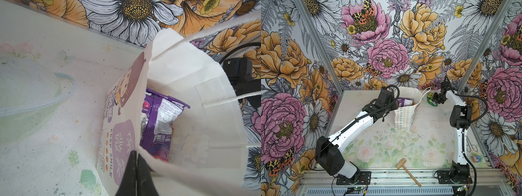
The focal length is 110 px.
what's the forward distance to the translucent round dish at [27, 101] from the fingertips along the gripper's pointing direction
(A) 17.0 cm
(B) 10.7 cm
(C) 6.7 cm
A
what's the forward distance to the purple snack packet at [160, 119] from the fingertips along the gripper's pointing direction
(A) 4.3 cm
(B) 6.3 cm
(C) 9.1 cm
C
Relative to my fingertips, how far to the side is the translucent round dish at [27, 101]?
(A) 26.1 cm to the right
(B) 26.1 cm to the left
B
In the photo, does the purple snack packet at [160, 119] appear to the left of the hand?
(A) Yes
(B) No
B
